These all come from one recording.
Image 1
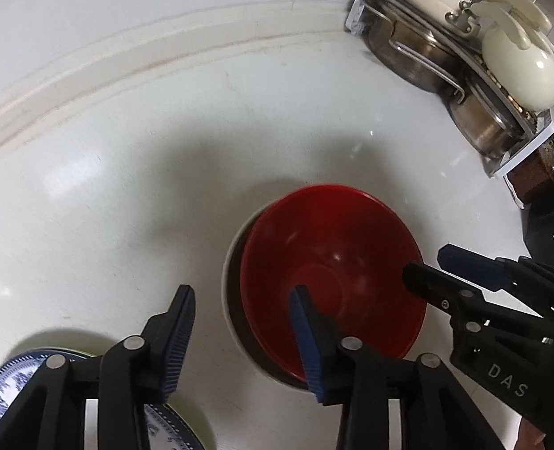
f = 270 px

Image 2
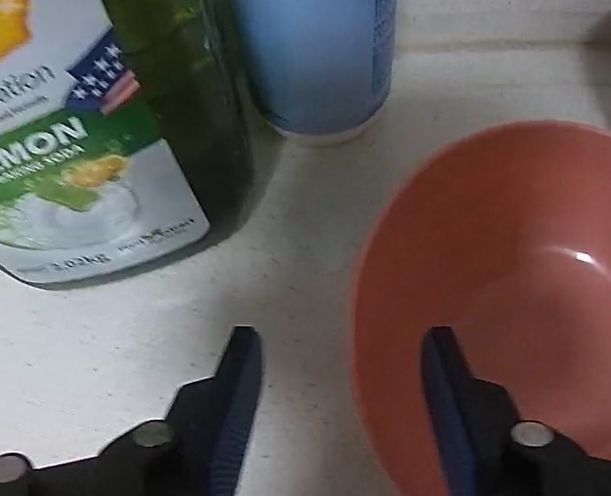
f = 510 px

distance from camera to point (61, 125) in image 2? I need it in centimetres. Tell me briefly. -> That's 10.3 centimeters.
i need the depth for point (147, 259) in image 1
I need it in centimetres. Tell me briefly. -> Around 20.3 centimeters.
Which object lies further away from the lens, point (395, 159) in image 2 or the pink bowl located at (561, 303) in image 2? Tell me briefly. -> I think point (395, 159) in image 2.
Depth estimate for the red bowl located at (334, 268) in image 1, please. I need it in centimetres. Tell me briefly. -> Its depth is about 19.5 centimeters.
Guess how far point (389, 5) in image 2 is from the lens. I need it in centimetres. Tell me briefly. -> It's 14.6 centimeters away.
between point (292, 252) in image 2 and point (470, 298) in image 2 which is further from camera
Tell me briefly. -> Point (292, 252) in image 2 is the more distant one.
